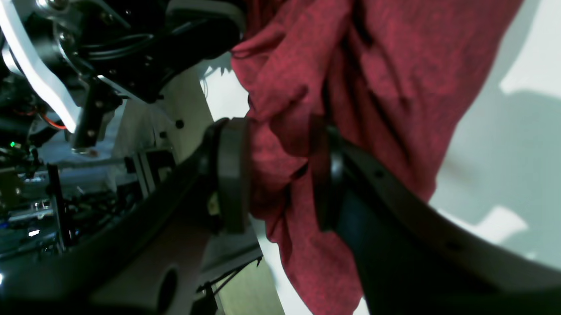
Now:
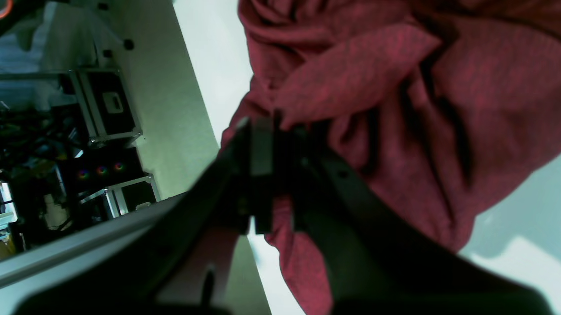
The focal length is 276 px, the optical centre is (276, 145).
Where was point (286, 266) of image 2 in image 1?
[287, 261]
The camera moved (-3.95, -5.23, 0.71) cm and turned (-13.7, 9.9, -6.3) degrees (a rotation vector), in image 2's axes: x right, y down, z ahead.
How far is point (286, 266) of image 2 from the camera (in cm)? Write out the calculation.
Same point in image 1: (287, 261)
Lens distortion: small
With the camera's turn undone = (287, 261) rotated by (13.7, -9.9, 6.3) degrees = (231, 188)
Shift in y = 188 - 266 = -78 px
Pixels from centre = 188 - 145 = 43 px
Depth = (focal length * move down - pixels from centre * move ahead) / shift = (276 * (-5.23) - 43 * 0.71) / (-78) = (-1443.48 - 30.53) / (-78) = -1474.01 / (-78) = 18.9 cm
